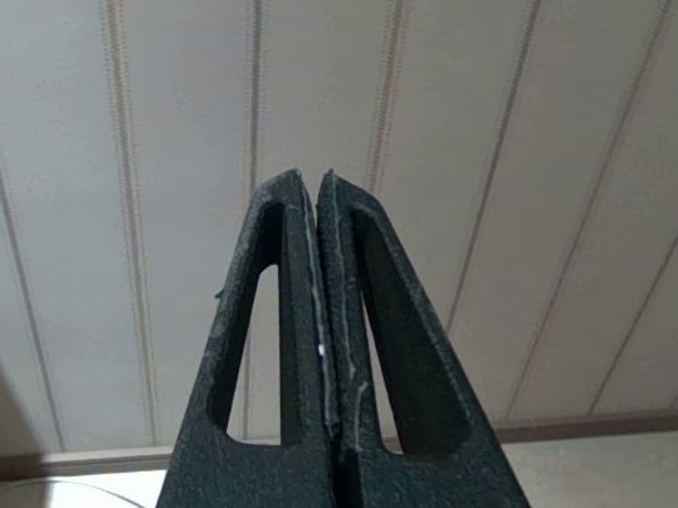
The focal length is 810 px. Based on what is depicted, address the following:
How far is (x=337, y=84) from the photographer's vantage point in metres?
0.79

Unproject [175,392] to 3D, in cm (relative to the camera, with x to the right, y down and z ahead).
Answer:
(-22.8, 19.1, 109.4)

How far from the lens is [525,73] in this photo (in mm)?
821

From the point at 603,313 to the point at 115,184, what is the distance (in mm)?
672

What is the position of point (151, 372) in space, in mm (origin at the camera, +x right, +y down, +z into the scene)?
(-252, 158, 1053)

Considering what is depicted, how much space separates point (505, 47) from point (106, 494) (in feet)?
2.69

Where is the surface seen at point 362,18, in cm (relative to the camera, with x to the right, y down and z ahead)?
(1.9, -21.6, 74.3)

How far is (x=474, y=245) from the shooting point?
0.99 metres

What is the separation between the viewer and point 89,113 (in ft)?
2.48

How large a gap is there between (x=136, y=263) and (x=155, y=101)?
22.4 cm

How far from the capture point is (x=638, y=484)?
1.28 metres

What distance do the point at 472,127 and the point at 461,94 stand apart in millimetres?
45

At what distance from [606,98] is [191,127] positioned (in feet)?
1.40

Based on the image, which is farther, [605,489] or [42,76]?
[605,489]

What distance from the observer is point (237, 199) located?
2.838 ft

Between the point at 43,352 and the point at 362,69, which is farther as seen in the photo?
the point at 43,352

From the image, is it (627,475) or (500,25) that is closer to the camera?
(500,25)

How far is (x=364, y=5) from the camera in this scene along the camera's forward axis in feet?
2.41

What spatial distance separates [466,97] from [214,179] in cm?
27.0

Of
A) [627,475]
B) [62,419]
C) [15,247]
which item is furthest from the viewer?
[627,475]

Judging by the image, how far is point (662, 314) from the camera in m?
1.15

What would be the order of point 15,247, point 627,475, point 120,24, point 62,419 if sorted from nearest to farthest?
point 120,24
point 15,247
point 62,419
point 627,475

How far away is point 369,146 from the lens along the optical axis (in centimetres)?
85.1
